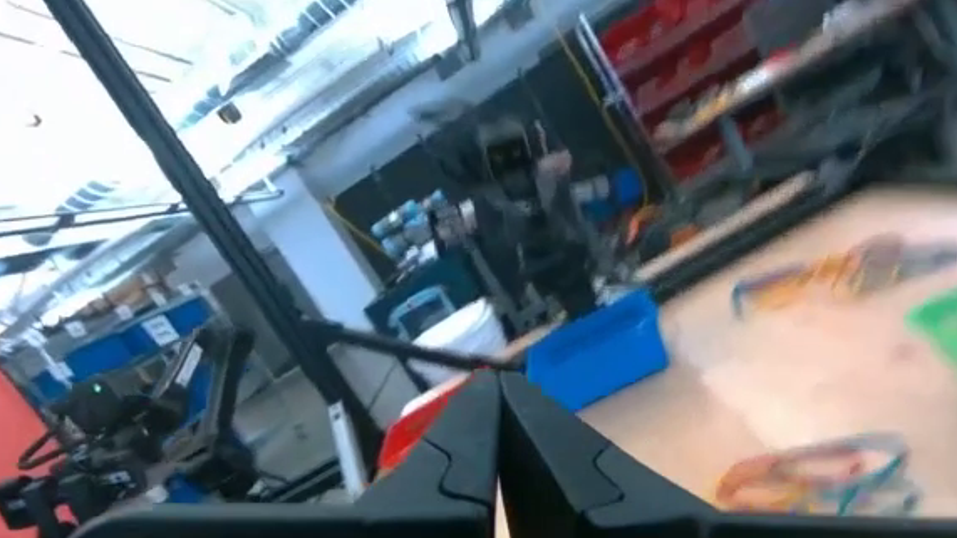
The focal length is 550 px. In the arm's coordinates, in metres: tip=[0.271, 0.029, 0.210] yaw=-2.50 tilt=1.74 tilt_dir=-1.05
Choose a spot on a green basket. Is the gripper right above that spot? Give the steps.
Green basket: pixel (947, 319)
Going straight down, the gripper lands: below the image
Offset right in the image ~ 0.217 m
Offset up in the image ~ 0.211 m
Image right, in the arm's axes = (cos(yaw), sin(yaw)) = (cos(-2.50), sin(-2.50)) = (-0.801, -0.598)
Image up, in the arm's axes = (-sin(yaw), cos(yaw)) = (0.598, -0.801)
Move = offset right * image right + offset up * image up = 0.217 * (-0.801, -0.598) + 0.211 * (0.598, -0.801) = (-0.048, -0.299) m
Target = tip + move = (0.271, 0.029) + (-0.048, -0.299) = (0.223, -0.270) m
Distance to move = sqrt((-0.048)**2 + (-0.299)**2) = 0.303 m
Lined up (within 0.02 m)? 0.303 >= 0.02, so no
